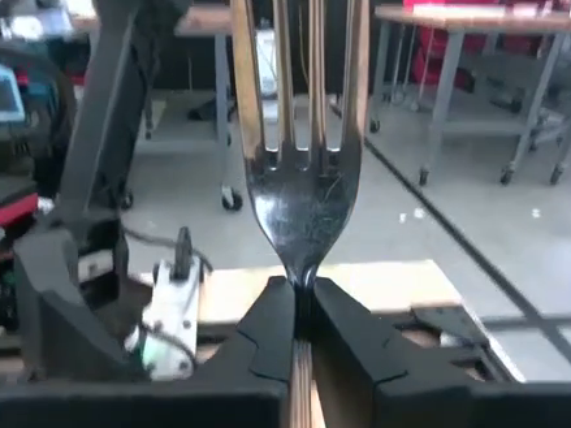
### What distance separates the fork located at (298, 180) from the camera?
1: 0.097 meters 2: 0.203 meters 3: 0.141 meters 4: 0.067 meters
1

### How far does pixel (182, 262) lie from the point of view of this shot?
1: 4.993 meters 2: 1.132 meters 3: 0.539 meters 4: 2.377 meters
3

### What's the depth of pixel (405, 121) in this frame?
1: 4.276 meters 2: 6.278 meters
1

